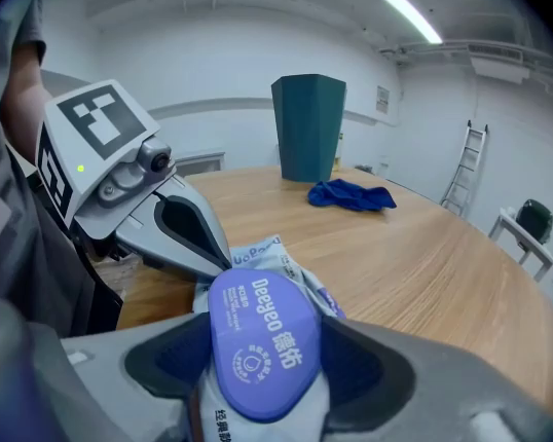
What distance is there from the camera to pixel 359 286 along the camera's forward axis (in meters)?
0.14

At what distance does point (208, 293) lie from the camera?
4.59 inches

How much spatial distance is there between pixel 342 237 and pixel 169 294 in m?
0.23

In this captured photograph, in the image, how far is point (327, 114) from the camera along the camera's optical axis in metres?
0.35

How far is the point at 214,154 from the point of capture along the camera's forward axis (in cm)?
150.1

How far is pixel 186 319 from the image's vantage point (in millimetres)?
67

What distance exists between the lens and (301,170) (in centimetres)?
45.0

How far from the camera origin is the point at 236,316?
88 mm

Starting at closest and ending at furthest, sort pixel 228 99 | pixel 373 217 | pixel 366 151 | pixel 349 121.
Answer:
1. pixel 373 217
2. pixel 228 99
3. pixel 349 121
4. pixel 366 151

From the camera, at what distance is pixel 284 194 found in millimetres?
364

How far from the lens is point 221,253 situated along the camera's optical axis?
139 mm

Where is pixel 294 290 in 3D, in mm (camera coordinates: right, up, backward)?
(14, -51, -107)

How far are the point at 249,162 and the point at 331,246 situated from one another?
258.8cm

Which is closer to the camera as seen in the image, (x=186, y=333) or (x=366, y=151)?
(x=186, y=333)

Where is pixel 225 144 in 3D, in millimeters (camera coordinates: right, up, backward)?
(-771, 1203, -2235)

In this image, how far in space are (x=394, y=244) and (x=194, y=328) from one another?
0.871ft

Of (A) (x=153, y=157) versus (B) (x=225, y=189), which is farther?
(B) (x=225, y=189)

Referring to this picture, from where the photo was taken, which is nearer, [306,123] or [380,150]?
[306,123]

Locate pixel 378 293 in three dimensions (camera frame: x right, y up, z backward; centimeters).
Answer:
(10.6, -7.1, -13.3)

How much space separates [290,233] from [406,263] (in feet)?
0.55

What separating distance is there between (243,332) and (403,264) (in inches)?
8.15

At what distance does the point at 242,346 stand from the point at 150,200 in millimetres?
128

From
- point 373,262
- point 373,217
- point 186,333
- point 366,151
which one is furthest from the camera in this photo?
point 366,151
